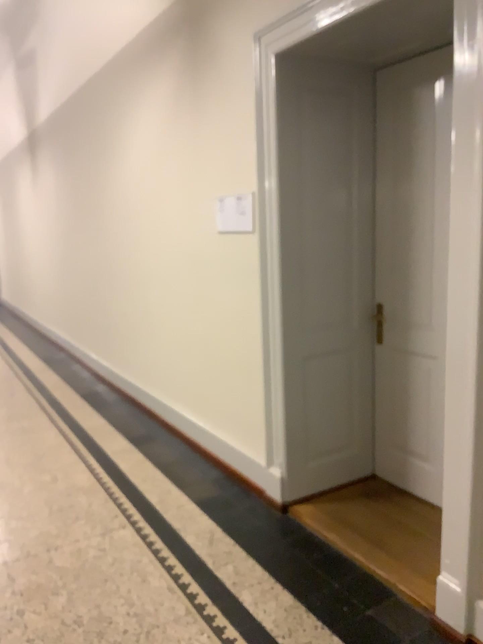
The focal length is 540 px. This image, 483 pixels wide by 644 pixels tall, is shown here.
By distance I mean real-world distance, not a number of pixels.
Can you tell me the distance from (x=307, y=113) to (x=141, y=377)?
2.95 meters

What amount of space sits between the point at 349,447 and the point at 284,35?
2.22 meters

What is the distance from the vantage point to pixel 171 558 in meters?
2.59

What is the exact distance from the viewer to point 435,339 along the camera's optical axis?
2.74m

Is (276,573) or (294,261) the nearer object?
(276,573)

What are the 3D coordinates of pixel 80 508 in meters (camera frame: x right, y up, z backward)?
(-0.91, -1.10, -3.09)

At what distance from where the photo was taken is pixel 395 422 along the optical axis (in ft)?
10.1

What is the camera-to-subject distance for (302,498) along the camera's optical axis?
3021 millimetres

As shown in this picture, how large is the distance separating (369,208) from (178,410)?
2.12m

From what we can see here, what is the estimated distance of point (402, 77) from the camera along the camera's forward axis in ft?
9.10

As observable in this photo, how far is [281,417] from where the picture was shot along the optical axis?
2896mm

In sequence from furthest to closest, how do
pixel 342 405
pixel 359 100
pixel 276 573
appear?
1. pixel 342 405
2. pixel 359 100
3. pixel 276 573

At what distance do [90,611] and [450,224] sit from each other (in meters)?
2.07

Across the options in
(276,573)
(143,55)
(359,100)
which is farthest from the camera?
(143,55)

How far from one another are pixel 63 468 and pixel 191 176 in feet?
6.95

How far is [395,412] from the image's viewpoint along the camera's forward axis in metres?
3.07

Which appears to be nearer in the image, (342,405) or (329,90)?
(329,90)

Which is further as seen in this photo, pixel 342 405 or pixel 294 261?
pixel 342 405

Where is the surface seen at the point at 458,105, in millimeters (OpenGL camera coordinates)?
(708, 681, -1774)

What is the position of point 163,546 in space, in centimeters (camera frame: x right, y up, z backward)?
(-38, -114, -269)

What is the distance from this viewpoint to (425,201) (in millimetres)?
2732

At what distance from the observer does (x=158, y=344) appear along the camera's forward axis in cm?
443

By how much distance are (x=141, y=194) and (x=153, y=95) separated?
80cm
